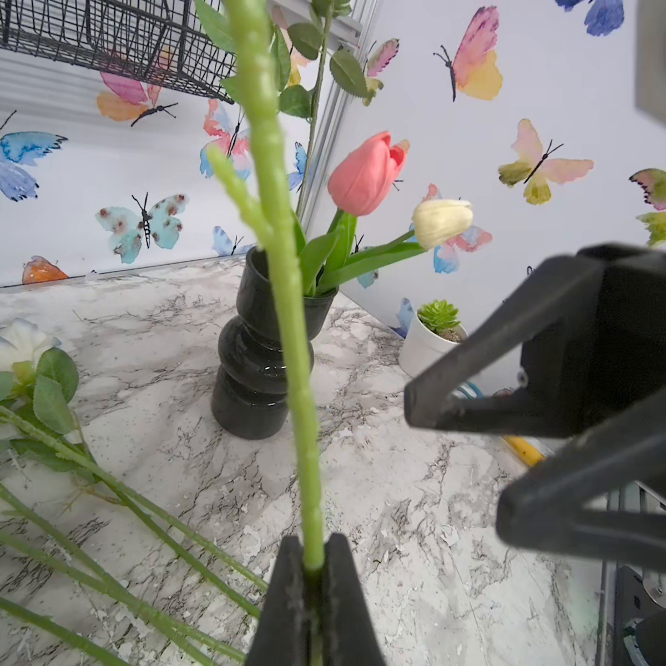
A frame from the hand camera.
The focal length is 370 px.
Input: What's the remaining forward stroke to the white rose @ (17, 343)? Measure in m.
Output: About 0.240 metres.
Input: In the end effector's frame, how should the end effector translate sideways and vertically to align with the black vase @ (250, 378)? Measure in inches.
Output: Move 2.0 inches to the left and 4.2 inches down.
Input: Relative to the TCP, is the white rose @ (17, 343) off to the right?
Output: no
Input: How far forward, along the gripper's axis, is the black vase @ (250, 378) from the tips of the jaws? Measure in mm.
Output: 246 millimetres ahead.
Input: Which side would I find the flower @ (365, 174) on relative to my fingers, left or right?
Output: Right!
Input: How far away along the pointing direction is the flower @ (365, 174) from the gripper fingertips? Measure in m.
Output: Around 0.158 metres forward.
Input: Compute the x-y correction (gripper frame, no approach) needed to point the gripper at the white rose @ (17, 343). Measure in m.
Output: To line the gripper up with the white rose @ (17, 343) in its own frame, it should move 0.259 metres to the left and 0.068 metres down.
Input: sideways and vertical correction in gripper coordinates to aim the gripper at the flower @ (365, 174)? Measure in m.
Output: To center the flower @ (365, 174) on the tool axis, the gripper moves 0.035 metres to the right and 0.071 metres up.
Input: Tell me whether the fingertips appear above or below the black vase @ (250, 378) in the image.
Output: In the image, the fingertips are below the black vase @ (250, 378).
